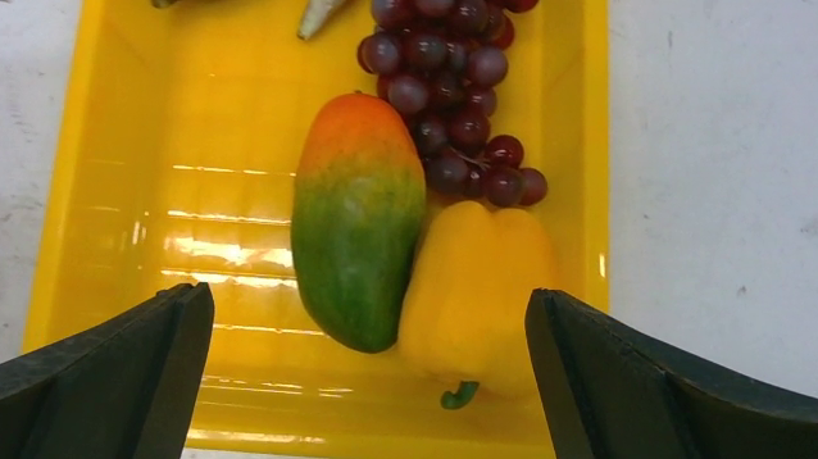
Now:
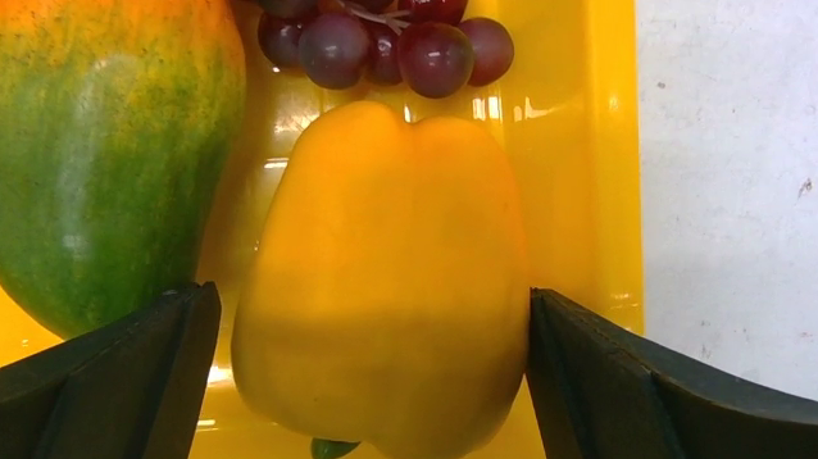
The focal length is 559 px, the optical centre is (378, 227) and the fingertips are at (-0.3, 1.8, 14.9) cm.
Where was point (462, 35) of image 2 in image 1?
[519, 174]
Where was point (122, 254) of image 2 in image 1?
[366, 283]
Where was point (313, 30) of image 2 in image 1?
[438, 162]
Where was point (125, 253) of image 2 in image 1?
[367, 283]
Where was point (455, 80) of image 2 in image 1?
[513, 197]
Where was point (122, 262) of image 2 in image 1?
[366, 288]
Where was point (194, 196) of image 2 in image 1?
[401, 250]
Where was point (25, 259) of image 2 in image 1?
[319, 291]
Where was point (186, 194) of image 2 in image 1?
[396, 249]
